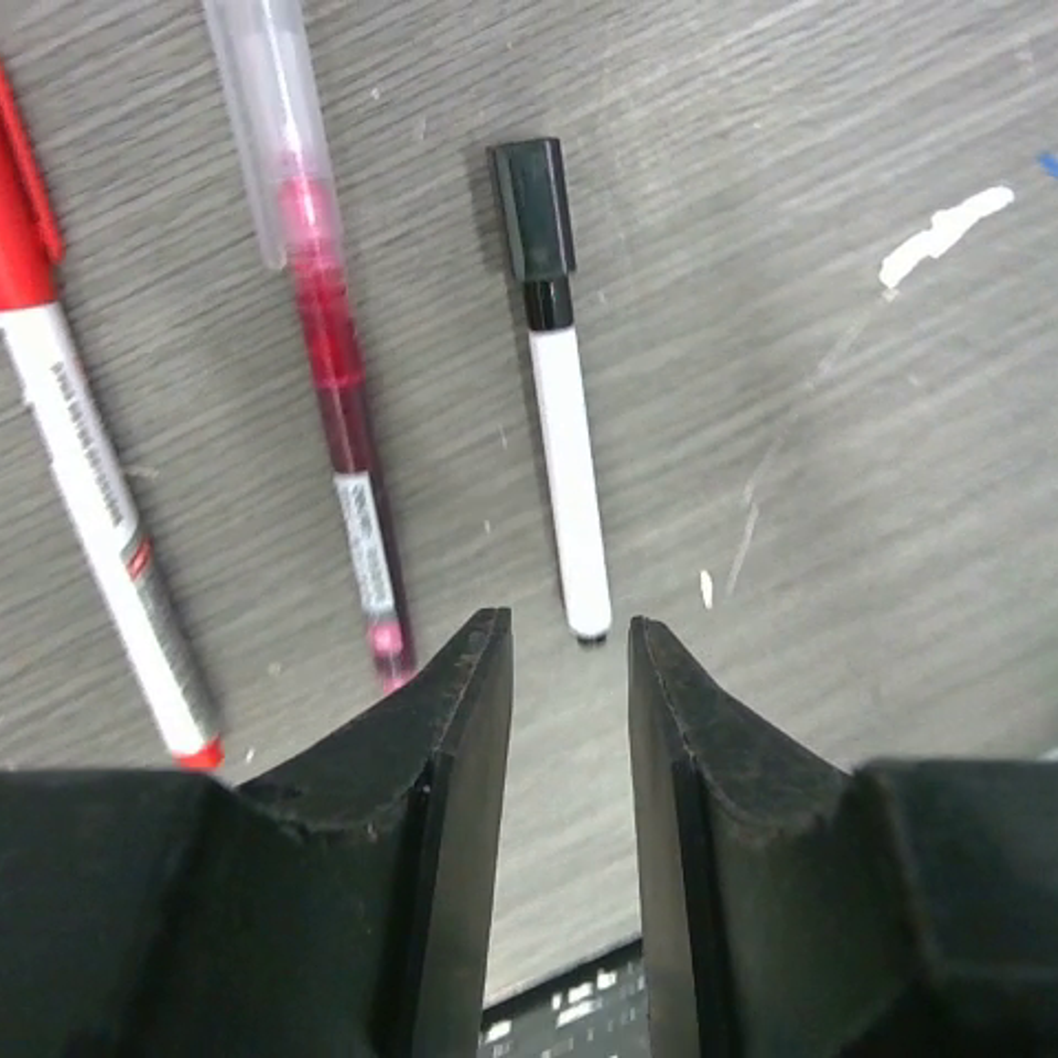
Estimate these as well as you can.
Suppose the image were accidentally flipped left-to-right. On which side of centre would the small red cap @ (212,750) then be, right or left?
(A) left (B) right
(B)
To check whether a tray fits between them, you run a ruler from the small black pen cap @ (530,181) toward the small red cap @ (212,750). Which way in the picture does it point, right or left?
(A) right (B) left
(B)
